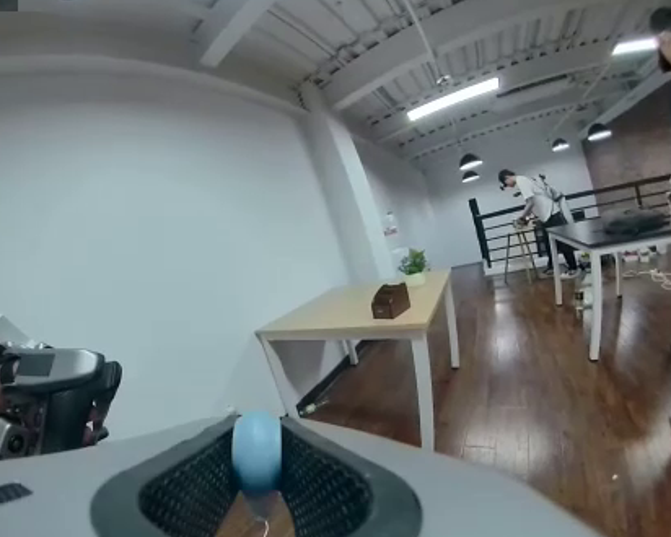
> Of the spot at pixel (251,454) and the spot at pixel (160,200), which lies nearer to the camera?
In the comparison between the spot at pixel (251,454) and the spot at pixel (160,200), the closer to the camera is the spot at pixel (251,454).
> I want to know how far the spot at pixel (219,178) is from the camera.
The image puts the spot at pixel (219,178) at a depth of 1.41 m.
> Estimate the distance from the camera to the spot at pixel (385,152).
The distance between the camera and the spot at pixel (385,152) comes out to 4.31 m.
